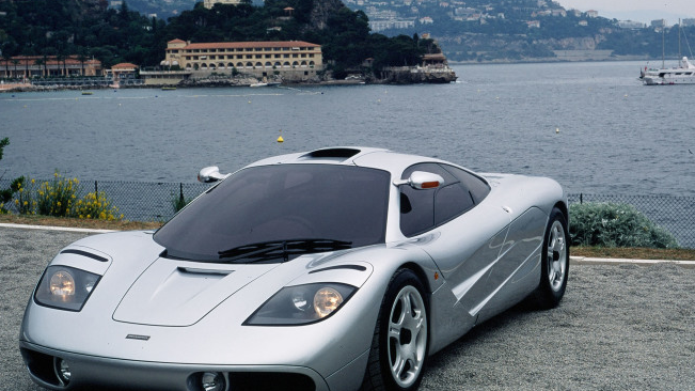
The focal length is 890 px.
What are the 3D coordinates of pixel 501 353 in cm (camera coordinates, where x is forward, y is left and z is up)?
(581, -100, -103)

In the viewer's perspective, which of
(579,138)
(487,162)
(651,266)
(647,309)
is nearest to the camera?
(647,309)

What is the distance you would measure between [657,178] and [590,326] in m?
40.9

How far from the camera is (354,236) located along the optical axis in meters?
5.17

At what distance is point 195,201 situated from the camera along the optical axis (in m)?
5.81

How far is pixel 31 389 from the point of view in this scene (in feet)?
17.1

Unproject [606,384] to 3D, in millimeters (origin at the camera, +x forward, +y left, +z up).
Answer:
(5105, -1490, -1083)

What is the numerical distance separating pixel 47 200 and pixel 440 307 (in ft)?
39.7

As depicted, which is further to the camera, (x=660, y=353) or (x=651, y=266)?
(x=651, y=266)

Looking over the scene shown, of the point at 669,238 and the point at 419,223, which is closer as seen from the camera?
the point at 419,223

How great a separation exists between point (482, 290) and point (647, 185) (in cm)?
3900

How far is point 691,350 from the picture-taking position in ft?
18.9

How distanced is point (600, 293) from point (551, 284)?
0.86 metres

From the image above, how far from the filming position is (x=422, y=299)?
5.04m

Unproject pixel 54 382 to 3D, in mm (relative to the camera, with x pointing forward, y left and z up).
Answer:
(4623, 1505, -964)

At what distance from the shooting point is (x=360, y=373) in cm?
453

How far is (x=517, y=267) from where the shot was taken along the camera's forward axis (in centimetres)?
633

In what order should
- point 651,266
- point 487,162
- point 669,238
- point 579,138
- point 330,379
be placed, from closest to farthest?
point 330,379 → point 651,266 → point 669,238 → point 487,162 → point 579,138

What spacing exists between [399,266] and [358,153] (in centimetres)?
124

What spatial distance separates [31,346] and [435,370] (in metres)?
2.34

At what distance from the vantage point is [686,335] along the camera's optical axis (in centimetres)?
614

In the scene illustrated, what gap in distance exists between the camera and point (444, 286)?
528 centimetres
